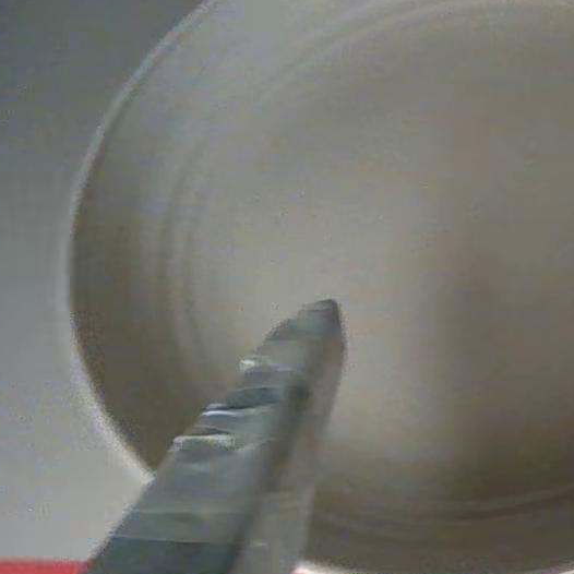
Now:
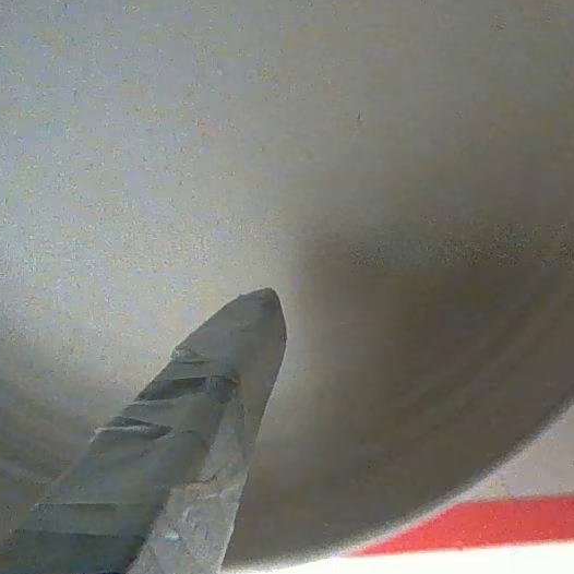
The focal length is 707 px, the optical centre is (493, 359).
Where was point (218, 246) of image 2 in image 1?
[437, 344]
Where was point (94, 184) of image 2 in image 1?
[345, 292]
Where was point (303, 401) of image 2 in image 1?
[497, 475]
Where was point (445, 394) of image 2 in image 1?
out of view
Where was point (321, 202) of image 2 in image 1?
[526, 317]
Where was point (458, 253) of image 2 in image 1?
out of view
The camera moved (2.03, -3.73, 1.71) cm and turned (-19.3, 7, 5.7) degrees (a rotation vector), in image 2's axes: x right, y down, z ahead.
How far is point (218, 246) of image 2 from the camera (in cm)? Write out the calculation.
Same point in image 1: (437, 344)
Lens distortion: small
Without the rotation = (437, 344) rotated by (19.3, -7, -5.7) degrees = (327, 103)
Shift in y = 103 - 246 = -143 px
Pixels from centre = 103 - 359 = -256 px
Depth = (focal length * move down - pixels from centre * move ahead) / shift = (707 * (-3.73) - (-256) * 1.71) / (-143) = (-2637.11 - (-437.76)) / (-143) = -2199.35 / (-143) = 15.4 cm
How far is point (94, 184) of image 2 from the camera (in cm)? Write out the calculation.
Same point in image 1: (345, 292)
Lens distortion: small
Without the rotation = (345, 292) rotated by (19.3, -7, -5.7) degrees = (213, 49)
Shift in y = 49 - 184 = -135 px
Pixels from centre = 49 - 359 = -310 px
Depth = (focal length * move down - pixels from centre * move ahead) / shift = (707 * (-3.73) - (-310) * 1.71) / (-135) = (-2637.11 - (-530.1)) / (-135) = -2107.01 / (-135) = 15.6 cm
